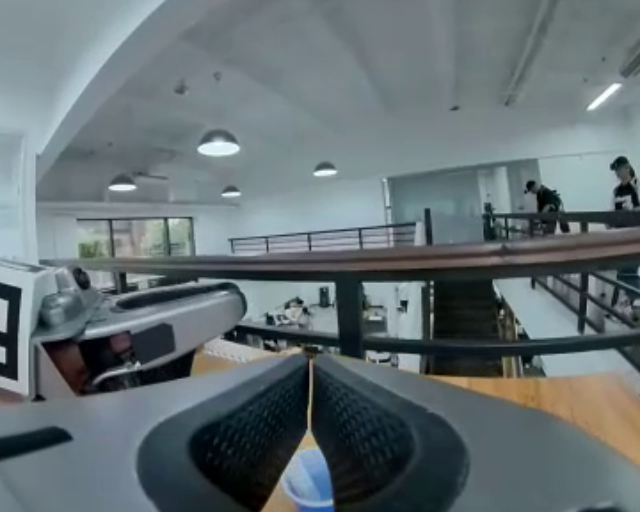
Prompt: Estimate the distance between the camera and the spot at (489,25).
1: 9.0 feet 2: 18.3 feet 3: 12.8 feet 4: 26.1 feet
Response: 1

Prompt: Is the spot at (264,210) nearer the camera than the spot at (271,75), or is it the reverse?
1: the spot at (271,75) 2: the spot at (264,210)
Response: 1

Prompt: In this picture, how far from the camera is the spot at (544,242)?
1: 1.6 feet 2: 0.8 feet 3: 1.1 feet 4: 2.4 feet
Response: 1

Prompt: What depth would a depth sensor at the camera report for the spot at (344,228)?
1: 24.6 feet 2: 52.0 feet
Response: 1

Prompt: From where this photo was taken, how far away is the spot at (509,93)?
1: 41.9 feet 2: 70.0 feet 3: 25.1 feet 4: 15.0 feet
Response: 4

